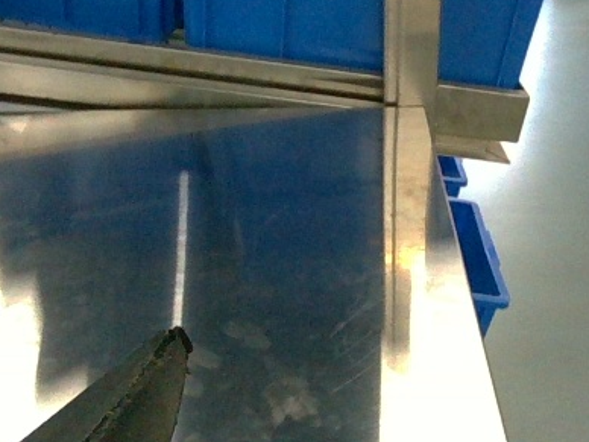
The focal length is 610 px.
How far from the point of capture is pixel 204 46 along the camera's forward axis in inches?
32.34

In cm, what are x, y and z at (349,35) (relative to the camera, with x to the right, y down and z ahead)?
(7.3, -24.3, 78.8)

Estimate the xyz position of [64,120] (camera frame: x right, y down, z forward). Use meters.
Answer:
(-0.267, -0.118, 0.751)

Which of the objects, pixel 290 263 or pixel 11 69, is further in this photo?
pixel 11 69

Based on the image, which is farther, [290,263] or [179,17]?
[179,17]

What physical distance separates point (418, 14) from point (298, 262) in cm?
36.2

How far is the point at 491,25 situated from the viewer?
759 mm

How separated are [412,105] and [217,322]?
428 mm

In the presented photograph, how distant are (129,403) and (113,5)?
0.862 metres

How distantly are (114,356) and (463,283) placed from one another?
0.243 m

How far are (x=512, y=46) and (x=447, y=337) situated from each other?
0.523 metres

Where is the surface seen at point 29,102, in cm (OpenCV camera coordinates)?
(-32.9, -15.0, 80.8)

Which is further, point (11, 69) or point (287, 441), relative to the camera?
point (11, 69)

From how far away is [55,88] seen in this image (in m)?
0.785

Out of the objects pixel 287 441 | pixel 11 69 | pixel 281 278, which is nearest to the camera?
pixel 287 441

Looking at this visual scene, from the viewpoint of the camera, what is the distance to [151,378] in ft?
0.307

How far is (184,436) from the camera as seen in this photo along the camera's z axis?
34.4 cm

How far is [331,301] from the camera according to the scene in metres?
0.434

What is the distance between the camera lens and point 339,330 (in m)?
0.408

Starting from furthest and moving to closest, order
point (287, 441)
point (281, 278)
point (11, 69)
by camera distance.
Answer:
point (11, 69) → point (281, 278) → point (287, 441)

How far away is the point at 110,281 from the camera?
47.2 centimetres

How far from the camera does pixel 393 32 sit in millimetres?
695

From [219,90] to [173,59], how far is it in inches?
2.99
